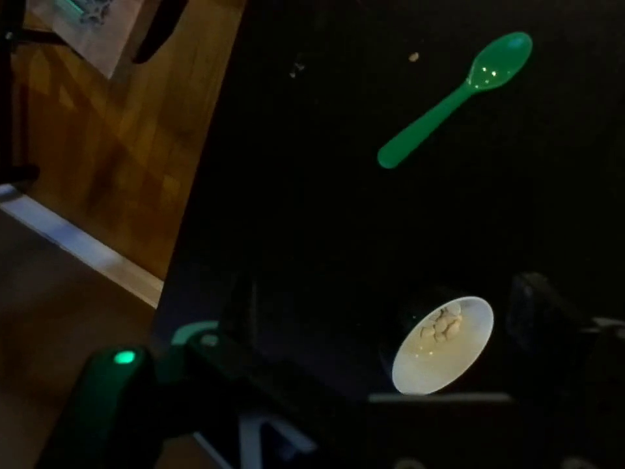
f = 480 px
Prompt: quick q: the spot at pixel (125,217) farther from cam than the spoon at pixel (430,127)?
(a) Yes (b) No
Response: (a) Yes

